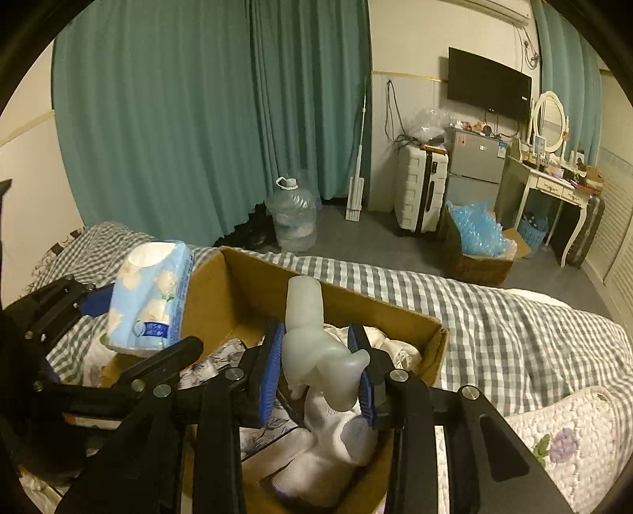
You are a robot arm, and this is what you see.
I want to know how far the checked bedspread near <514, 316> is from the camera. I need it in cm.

26 centimeters

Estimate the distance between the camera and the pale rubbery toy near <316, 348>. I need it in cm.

10 centimeters

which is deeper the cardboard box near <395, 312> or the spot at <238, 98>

the spot at <238, 98>

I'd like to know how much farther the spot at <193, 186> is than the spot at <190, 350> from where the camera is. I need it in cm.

108 centimeters

